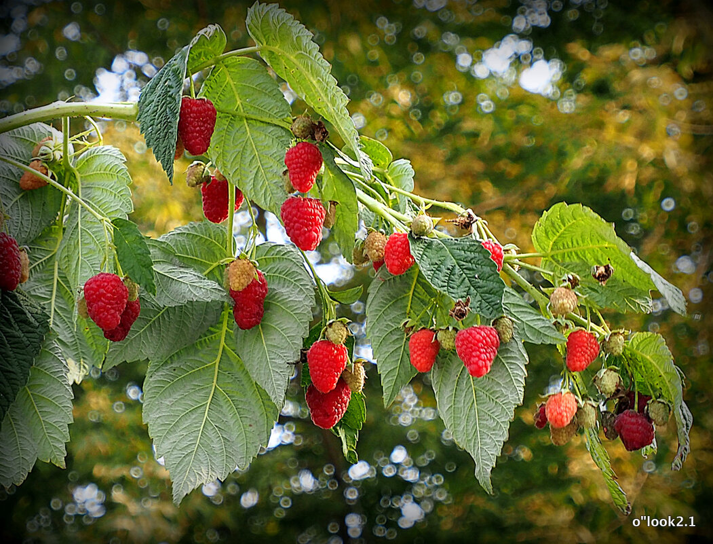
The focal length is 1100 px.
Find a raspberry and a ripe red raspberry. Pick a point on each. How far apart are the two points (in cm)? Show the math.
Raspberry: at (106, 299), depth ≈ 42.4 cm
Ripe red raspberry: at (196, 124), depth ≈ 42.5 cm
Gap in the image plane ≈ 7.6 cm
Depth gap = 42.5 − 42.4 = 0.1 cm
Total distance = √(gap in the image plane² + depth gap²) = √(7.6² + 0.1²) = 7.6 cm
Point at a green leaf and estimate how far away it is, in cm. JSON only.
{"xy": [205, 411], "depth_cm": 46.9}
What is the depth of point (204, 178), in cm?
48.8
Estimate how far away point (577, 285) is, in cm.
47.4
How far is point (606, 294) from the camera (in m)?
0.47
